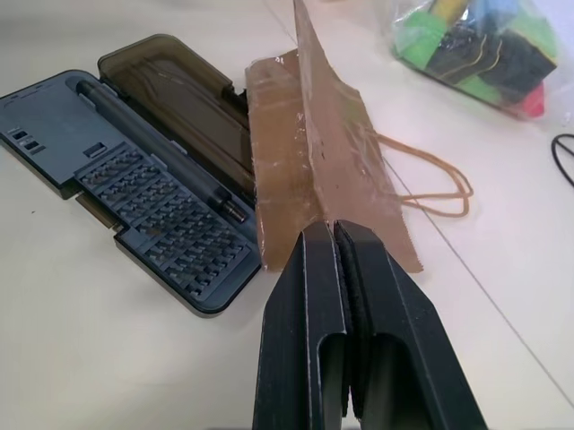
[INFO] closer: the spot at (439, 75) or the spot at (531, 354): spot at (531, 354)
[INFO] depth order the spot at (169, 145) vs the spot at (452, 52) - farther: spot at (452, 52)
[INFO] line length the spot at (439, 75) to the spot at (452, 52) (mm): 35
[INFO] more remote of the spot at (39, 128) and the spot at (475, 41): spot at (475, 41)
[INFO] measured depth of the spot at (95, 213) (mm): 219
[INFO] measured distance the spot at (169, 145) to the spot at (531, 354) (mm): 335
